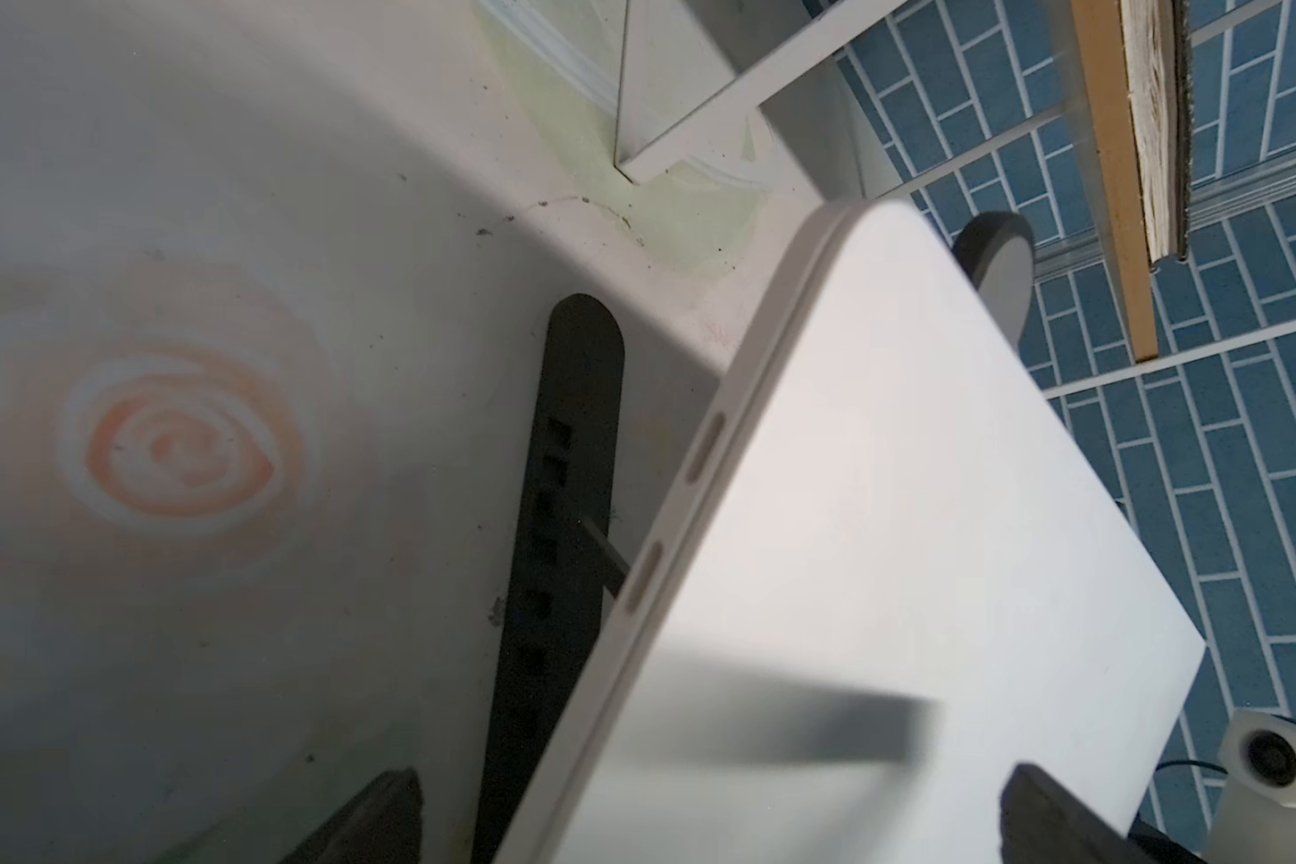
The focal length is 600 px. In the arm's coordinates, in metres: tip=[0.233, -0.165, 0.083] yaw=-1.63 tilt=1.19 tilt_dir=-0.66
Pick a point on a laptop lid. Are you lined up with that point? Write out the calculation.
Laptop lid: pixel (890, 558)
Going straight down, the gripper lands at: (458, 745)
Gap right in the picture: about -0.003 m
Gap up in the picture: about 0.026 m
Picture right, in the arm's axes = (cos(yaw), sin(yaw)) = (cos(-1.63), sin(-1.63)) = (-0.059, -0.998)
Picture up, in the arm's axes = (-sin(yaw), cos(yaw)) = (0.998, -0.059)
Move = gap right * picture right + gap up * picture up = -0.003 * (-0.059, -0.998) + 0.026 * (0.998, -0.059) = (0.026, 0.001) m
New position = tip + move = (0.233, -0.165) + (0.026, 0.001) = (0.259, -0.164) m
Distance to move = sqrt(0.026^2 + 0.001^2) = 0.026 m
Lined up (within 0.02 m)? 0.026 >= 0.02, so no
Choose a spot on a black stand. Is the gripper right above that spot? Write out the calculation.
Black stand: pixel (561, 465)
Going straight down, the gripper lands at: (458, 745)
Gap right in the picture: about 0.015 m
Gap up in the picture: about 0.064 m
Picture right, in the arm's axes = (cos(yaw), sin(yaw)) = (cos(-1.63), sin(-1.63)) = (-0.059, -0.998)
Picture up, in the arm's axes = (-sin(yaw), cos(yaw)) = (0.998, -0.059)
Move = gap right * picture right + gap up * picture up = 0.015 * (-0.059, -0.998) + 0.064 * (0.998, -0.059) = (0.063, -0.019) m
New position = tip + move = (0.233, -0.165) + (0.063, -0.019) = (0.296, -0.184) m
Distance to move = sqrt(0.063^2 + (-0.019)^2) = 0.066 m
Lined up (within 0.02 m)? 0.066 >= 0.02, so no
